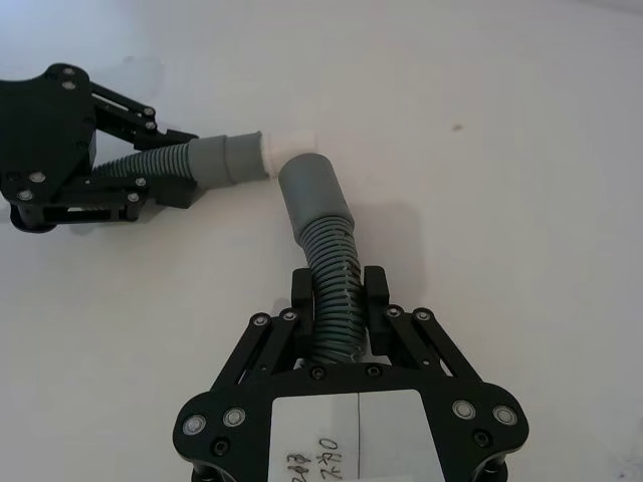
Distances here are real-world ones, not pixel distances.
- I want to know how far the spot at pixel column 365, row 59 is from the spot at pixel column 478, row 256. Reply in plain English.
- It comes to 13.5 cm.
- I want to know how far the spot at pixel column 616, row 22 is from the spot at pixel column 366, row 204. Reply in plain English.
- It comes to 17.9 cm.
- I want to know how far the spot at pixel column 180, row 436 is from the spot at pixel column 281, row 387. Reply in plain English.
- It comes to 2.9 cm.
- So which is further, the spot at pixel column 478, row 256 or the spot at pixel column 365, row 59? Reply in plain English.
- The spot at pixel column 365, row 59, it's more distant.
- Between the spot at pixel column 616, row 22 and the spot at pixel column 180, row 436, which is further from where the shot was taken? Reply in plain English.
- That would be the spot at pixel column 616, row 22.
